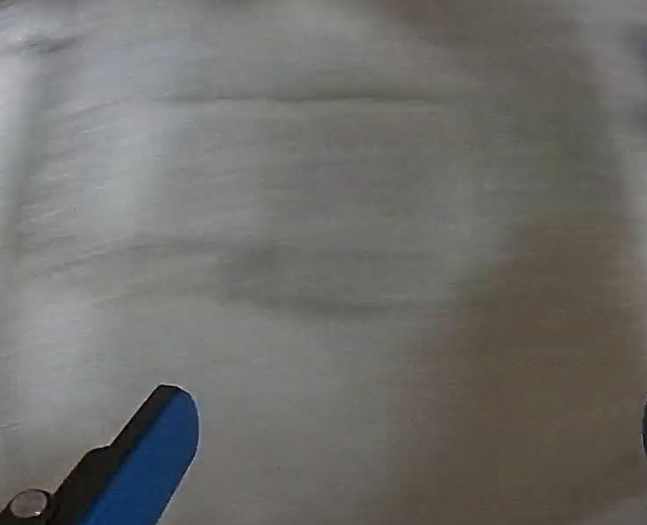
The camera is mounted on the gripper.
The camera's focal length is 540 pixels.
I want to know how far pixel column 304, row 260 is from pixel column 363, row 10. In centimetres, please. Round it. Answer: 10
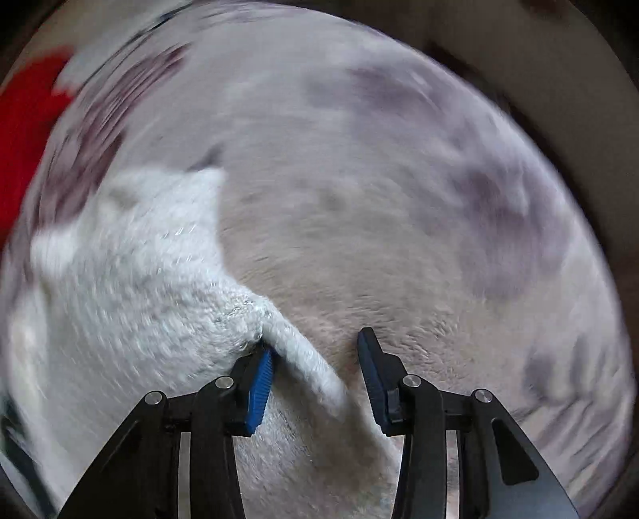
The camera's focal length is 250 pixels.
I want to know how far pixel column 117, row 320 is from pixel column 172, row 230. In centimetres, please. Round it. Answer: 7
